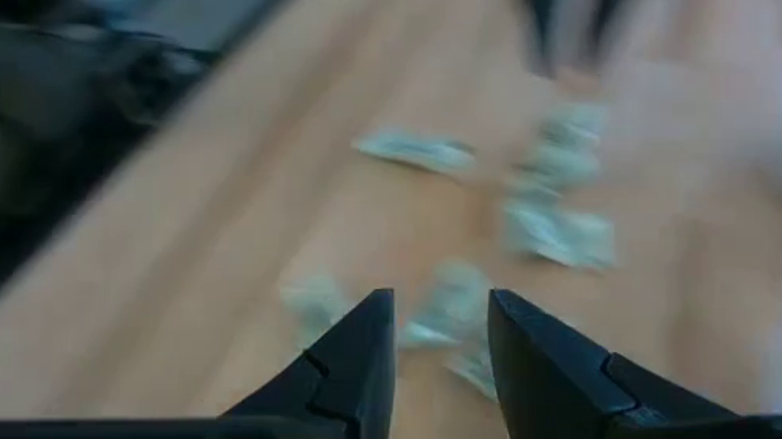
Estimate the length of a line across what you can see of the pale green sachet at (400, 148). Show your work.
Real size ≈ 6.9 cm
Opposite edges: (361, 142), (473, 161)
Apparent size = √((473 - 361)² + (161 - 142)²) = 114 px
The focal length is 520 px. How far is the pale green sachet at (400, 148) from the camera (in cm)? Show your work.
Distance from the camera = focal length × real size / apparent size = 520 × 6.9 / 114 = 31.5 cm
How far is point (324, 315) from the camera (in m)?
0.244
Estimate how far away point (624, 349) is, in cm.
22.0
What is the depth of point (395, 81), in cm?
35.2
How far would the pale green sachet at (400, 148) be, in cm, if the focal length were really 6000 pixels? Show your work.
Distance from the camera = focal length × real size / apparent size = 6000 × 6.9 / 114 = 363.2 cm
